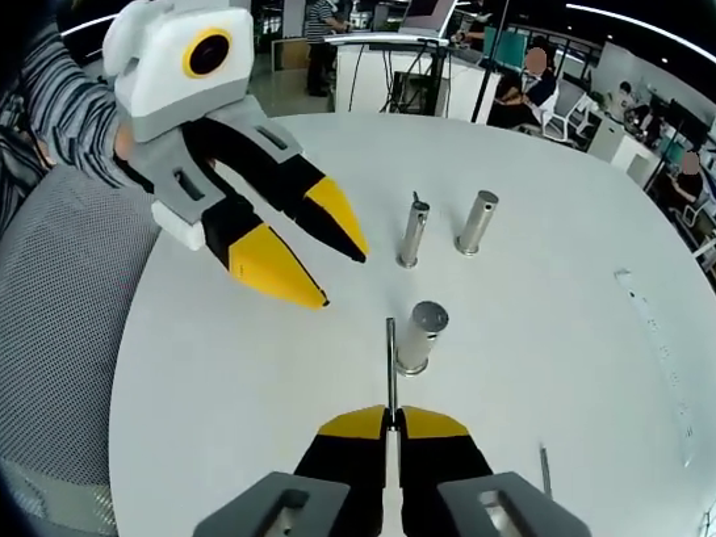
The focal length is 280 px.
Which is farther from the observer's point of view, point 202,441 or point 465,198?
point 465,198

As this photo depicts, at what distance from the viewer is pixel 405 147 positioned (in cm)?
39.8

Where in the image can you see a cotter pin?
(390, 365)

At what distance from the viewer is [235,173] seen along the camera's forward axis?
340mm

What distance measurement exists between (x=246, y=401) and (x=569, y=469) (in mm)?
247

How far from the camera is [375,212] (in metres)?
0.289

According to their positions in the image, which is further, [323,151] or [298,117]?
[298,117]

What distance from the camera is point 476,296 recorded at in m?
0.224

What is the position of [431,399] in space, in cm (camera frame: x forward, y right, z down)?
(16.7, 4.9, 8.8)

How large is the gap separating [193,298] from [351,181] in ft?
0.718

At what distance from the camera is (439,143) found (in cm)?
42.2

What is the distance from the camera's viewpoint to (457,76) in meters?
1.522

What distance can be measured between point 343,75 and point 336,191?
6.448ft

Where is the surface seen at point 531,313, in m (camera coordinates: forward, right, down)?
(0.213, 0.156, 0.039)

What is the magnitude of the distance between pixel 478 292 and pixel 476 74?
6.588 feet

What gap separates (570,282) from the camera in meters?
0.239

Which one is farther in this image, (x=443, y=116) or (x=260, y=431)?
(x=443, y=116)

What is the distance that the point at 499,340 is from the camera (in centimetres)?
19.6
